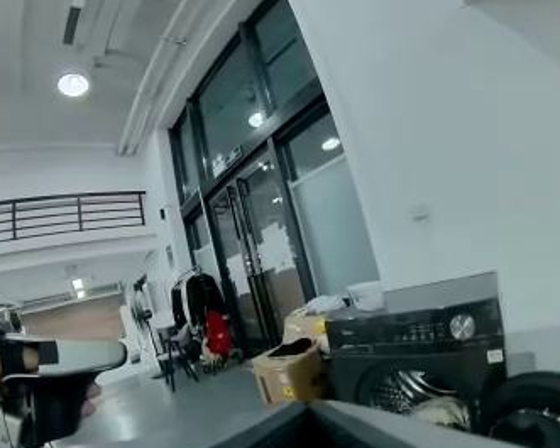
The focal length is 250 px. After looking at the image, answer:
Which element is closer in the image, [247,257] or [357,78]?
[357,78]

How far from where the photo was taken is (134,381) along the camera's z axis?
11.330 feet

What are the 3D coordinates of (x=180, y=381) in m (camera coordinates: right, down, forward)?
(-1.452, 2.117, 3.019)

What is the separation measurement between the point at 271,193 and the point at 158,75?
10.184 ft

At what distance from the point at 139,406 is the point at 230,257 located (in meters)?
2.23

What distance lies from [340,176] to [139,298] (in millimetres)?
4389

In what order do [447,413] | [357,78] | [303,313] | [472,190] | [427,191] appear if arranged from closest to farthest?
1. [447,413]
2. [472,190]
3. [427,191]
4. [357,78]
5. [303,313]

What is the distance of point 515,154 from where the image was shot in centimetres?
101.5

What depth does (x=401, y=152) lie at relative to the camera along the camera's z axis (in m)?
1.49

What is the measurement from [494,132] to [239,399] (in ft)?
9.10

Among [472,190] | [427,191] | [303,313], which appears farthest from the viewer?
[303,313]

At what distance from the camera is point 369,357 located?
0.72 metres

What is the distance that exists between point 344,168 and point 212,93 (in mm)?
2930

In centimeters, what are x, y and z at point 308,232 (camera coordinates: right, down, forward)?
(28.4, 8.0, 253.1)

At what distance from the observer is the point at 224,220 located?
3.63m

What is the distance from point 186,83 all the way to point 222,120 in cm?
111.3

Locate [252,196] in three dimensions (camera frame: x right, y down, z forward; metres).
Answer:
(-0.332, -0.335, 3.174)

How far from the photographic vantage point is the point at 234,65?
11.686 ft

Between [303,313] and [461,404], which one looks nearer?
[461,404]

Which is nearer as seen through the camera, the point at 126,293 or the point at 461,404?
the point at 461,404

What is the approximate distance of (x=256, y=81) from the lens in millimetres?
3058

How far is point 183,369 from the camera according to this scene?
11.610 feet

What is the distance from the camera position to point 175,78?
4030mm
